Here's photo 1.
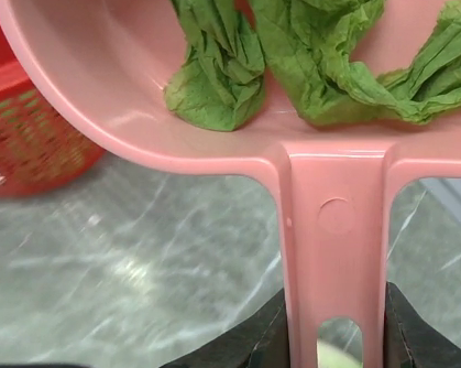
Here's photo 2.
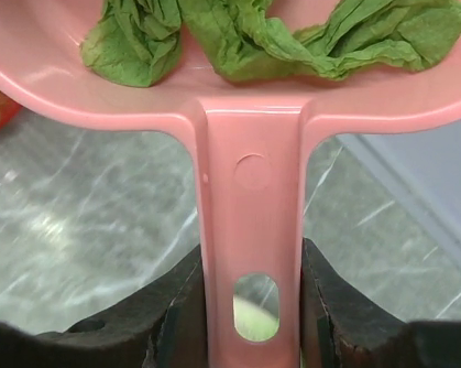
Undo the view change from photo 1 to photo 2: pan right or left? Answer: left
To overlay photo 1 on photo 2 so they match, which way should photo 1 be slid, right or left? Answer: left
